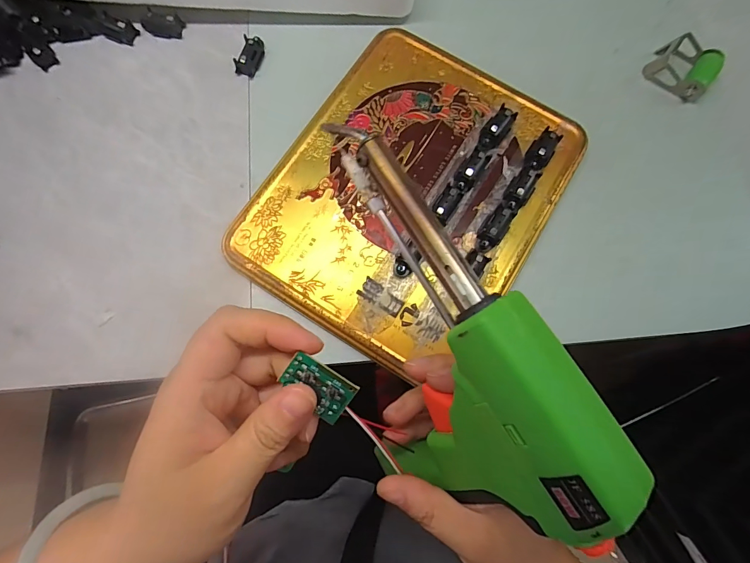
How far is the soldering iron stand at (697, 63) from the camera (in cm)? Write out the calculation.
Edges: (654, 51), (711, 85)
Physical size ≈ 5.4 cm
Apparent size = √((711 - 654)² + (85 - 51)²) = 66 px
Focal length ≈ 390 px
Depth = focal length × physical size / apparent size = 390 × 5.4 / 66 = 31.9 cm
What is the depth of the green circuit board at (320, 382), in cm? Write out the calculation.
Edges: (286, 367), (346, 408)
Physical size ≈ 2.9 cm
Apparent size = √((346 - 286)² + (408 - 367)²) = 73 px
Depth = focal length × physical size / apparent size = 390 × 2.9 / 73 = 15.5 cm
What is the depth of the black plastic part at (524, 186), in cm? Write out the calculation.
Edges: (533, 169), (507, 207)
Physical size ≈ 3.3 cm
Apparent size = √((533 - 507)² + (207 - 169)²) = 46 px
Depth = focal length × physical size / apparent size = 390 × 3.3 / 46 = 28.0 cm
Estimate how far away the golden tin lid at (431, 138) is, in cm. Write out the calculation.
Edges: (491, 75), (325, 329)
Physical size ≈ 22.4 cm
Apparent size = √((491 - 325)² + (329 - 75)²) = 303 px
Depth = focal length × physical size / apparent size = 390 × 22.4 / 303 = 28.8 cm
